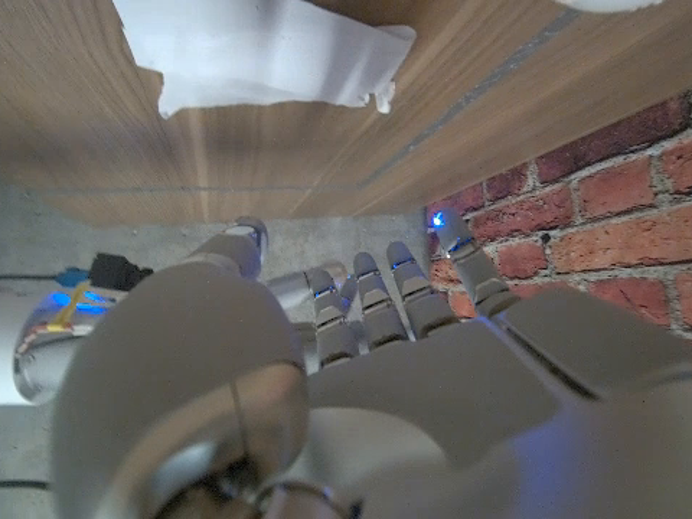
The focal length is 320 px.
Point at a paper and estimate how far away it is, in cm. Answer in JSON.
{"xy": [264, 58], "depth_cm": 22.9}
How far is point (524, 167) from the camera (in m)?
0.545
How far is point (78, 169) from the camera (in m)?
0.373
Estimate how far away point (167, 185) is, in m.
0.456
